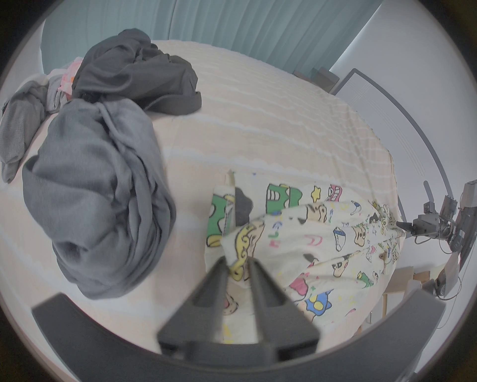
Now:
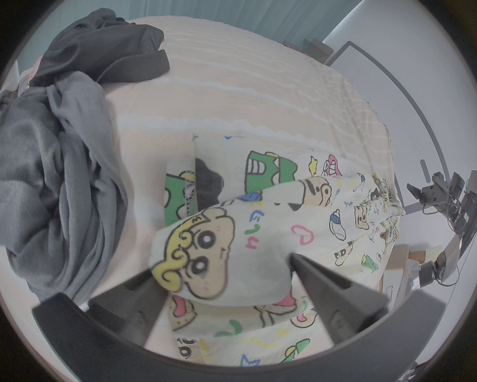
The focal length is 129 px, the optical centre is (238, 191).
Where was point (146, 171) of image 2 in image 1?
[189, 193]
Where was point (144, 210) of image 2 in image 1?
[187, 222]
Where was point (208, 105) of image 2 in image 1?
[234, 144]
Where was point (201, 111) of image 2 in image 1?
[229, 149]
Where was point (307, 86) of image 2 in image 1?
[314, 121]
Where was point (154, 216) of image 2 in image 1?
[194, 227]
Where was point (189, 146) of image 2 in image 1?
[223, 177]
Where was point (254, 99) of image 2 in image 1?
[269, 138]
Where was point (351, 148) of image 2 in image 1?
[352, 177]
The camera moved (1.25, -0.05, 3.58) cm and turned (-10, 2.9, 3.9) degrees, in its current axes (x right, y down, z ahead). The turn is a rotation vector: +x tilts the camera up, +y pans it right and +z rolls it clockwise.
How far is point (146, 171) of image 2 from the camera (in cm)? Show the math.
Match in image 1: (189, 193)
Lens distortion: too large to triangulate
Estimated depth: about 8.0 cm
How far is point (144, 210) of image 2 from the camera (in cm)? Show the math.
Match in image 1: (187, 222)
Lens distortion: too large to triangulate
Estimated depth: about 7.3 cm
